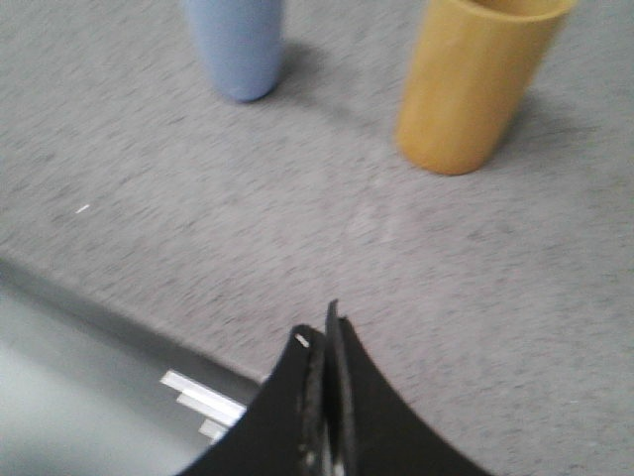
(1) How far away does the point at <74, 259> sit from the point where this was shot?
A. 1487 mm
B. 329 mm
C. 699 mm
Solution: B
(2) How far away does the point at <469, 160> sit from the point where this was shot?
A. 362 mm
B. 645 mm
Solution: A
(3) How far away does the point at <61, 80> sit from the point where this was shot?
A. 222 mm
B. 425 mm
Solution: B
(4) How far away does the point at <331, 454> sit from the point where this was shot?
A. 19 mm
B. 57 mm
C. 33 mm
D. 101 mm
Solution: D
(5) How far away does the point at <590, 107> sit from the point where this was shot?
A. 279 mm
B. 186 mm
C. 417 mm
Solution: C
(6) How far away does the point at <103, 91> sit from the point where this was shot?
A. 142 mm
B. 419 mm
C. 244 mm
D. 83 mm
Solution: B
